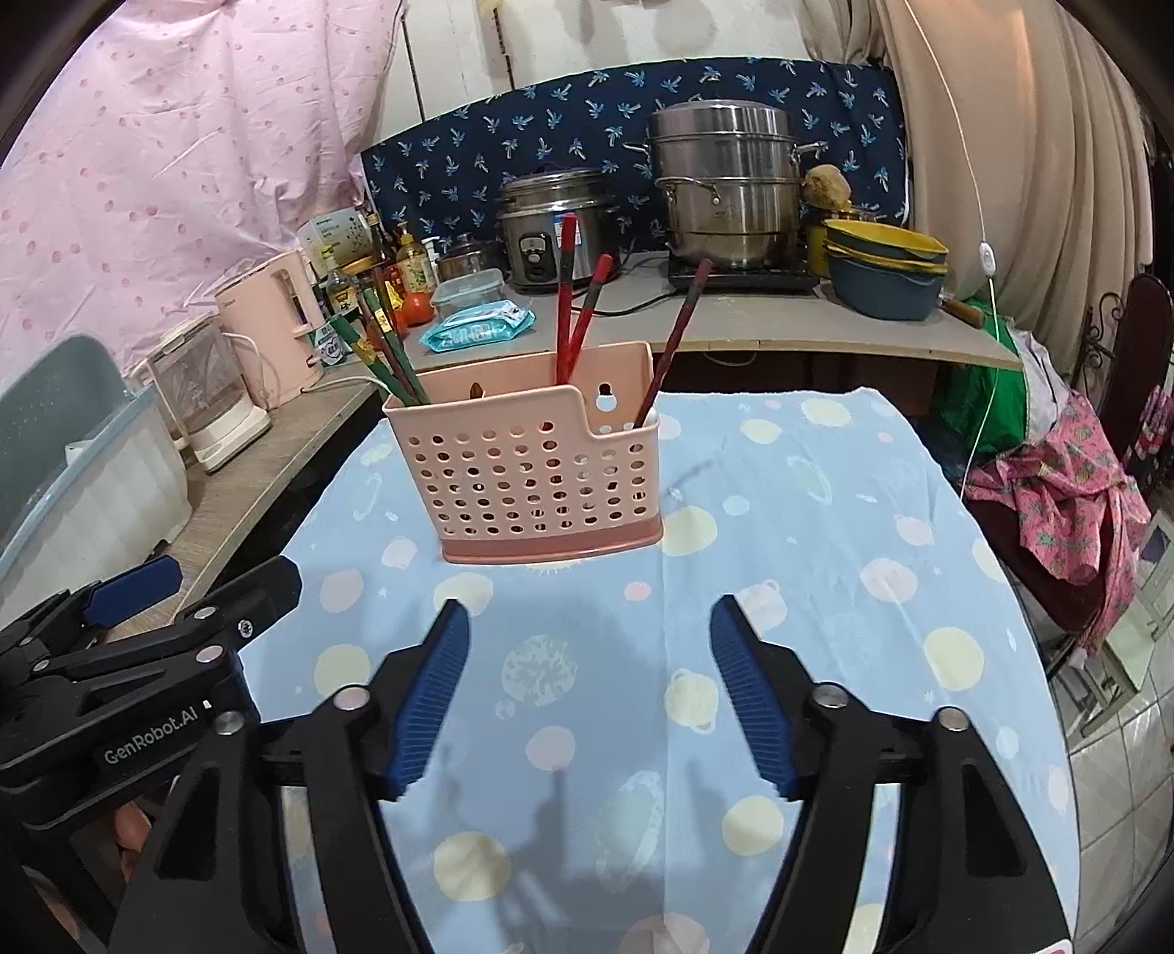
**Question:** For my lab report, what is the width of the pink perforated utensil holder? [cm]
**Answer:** 17.9 cm

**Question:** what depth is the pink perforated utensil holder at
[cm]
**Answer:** 31.2 cm

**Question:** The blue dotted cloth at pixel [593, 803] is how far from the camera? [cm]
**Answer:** 21.3 cm

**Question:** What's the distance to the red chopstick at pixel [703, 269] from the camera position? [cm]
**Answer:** 28.7 cm

